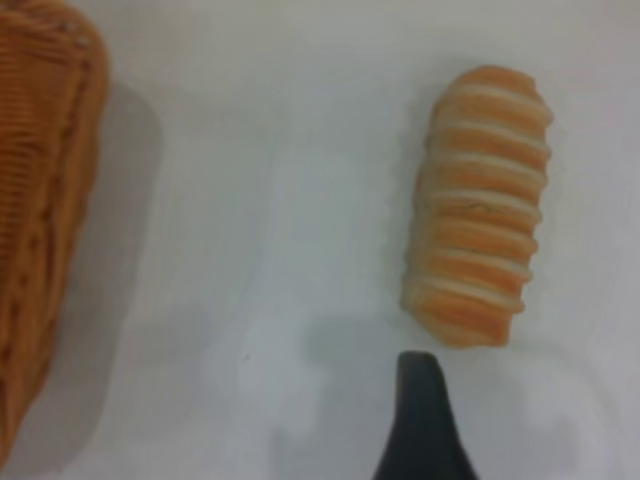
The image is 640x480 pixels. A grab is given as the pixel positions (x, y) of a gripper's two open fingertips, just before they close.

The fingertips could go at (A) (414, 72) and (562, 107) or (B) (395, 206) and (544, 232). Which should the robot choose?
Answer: B

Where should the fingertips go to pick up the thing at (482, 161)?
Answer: [[393, 193], [549, 225]]

